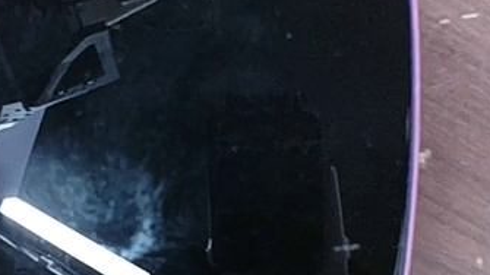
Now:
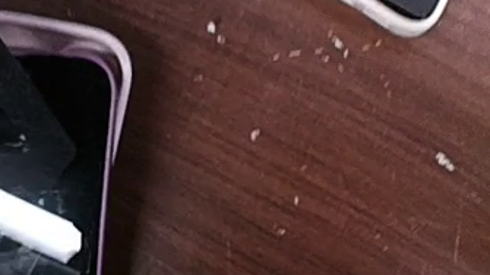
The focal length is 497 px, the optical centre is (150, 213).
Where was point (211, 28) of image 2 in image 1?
out of view
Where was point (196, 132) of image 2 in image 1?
hidden
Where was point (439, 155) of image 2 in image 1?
out of view
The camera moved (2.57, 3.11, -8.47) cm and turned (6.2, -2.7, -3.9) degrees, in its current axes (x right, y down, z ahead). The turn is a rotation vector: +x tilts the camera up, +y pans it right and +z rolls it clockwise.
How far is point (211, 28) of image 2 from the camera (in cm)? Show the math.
Match in image 1: out of view, so can't triangulate
Estimated depth: about 17.9 cm
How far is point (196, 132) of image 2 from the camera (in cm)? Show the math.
Match in image 1: hidden, so can't triangulate
Estimated depth: about 17.8 cm
